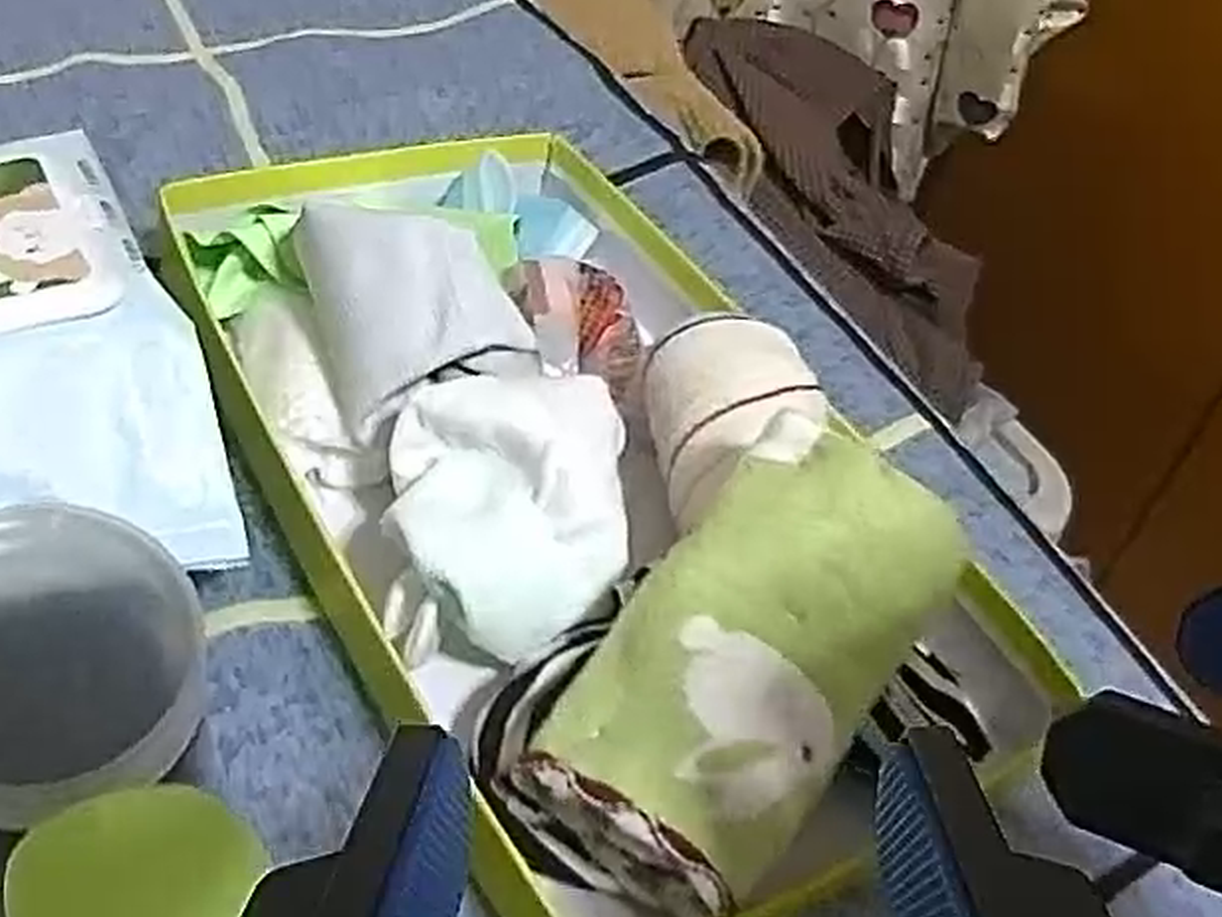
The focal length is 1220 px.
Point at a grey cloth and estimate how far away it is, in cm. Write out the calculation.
Location: (415, 292)
Endpoints: (321, 333), (485, 258)
Apparent size = √((485 − 321)² + (333 − 258)²) = 180 px
Actual size ≈ 4.7 cm
Distance from the camera = focal length × actual size / apparent size = 1220 × 4.7 / 180 = 31.9 cm
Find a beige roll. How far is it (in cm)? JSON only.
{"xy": [723, 392], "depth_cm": 32.8}
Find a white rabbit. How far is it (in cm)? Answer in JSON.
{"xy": [772, 669], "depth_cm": 25.2}
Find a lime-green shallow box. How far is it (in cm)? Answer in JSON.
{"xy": [356, 630], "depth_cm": 27.4}
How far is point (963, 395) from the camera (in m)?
0.950
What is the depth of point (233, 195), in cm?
37.8
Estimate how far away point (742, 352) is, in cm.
33.8
